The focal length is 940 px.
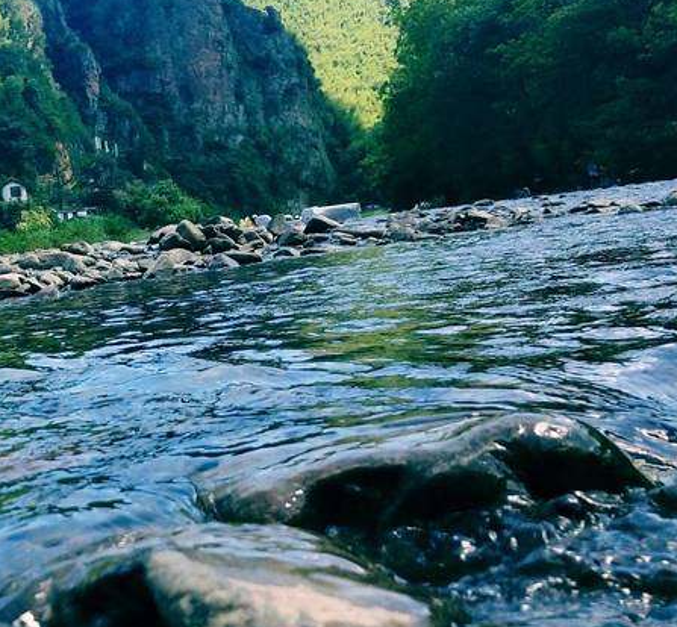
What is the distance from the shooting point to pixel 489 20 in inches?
1734

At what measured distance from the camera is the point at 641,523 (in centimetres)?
269

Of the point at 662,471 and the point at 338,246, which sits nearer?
the point at 662,471

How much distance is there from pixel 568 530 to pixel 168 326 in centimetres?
697

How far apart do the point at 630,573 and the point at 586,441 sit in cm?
63

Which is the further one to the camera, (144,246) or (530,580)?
(144,246)

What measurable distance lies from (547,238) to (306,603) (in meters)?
13.3

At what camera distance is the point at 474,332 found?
638cm

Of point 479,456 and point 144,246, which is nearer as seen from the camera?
point 479,456

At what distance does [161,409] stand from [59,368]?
7.66 feet

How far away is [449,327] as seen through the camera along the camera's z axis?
6.73 m

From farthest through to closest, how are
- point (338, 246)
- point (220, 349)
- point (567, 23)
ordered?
point (567, 23) → point (338, 246) → point (220, 349)

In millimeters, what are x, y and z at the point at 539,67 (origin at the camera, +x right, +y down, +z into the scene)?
(8403, -10365, 40578)

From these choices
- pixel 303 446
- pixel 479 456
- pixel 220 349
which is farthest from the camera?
pixel 220 349

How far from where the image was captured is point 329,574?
2.09m

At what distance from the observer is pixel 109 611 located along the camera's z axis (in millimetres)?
2160

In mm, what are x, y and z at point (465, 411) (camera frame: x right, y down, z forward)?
(508, 397, 3861)

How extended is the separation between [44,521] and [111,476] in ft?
1.78

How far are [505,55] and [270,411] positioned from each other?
40832mm

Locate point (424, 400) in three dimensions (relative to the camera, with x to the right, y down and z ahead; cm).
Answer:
(38, 39, 425)

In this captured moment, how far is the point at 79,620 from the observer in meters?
2.17

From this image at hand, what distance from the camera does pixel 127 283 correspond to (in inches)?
676

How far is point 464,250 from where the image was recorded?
14.9 metres
